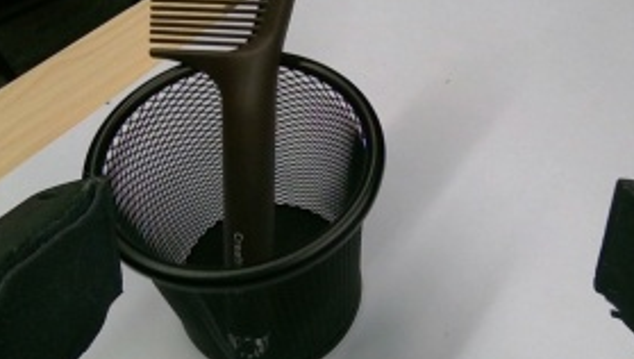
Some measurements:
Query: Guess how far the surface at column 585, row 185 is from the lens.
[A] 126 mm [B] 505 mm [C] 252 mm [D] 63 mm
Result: [C] 252 mm
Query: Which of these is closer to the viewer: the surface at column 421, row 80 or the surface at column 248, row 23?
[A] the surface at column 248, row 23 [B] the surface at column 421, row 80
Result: [A] the surface at column 248, row 23
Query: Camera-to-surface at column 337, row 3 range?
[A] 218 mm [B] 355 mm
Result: [B] 355 mm
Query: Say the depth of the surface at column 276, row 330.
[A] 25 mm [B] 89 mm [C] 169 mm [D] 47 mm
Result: [C] 169 mm
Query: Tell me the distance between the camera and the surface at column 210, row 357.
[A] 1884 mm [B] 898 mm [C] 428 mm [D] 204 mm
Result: [D] 204 mm
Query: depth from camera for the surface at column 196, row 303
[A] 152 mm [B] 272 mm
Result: [A] 152 mm
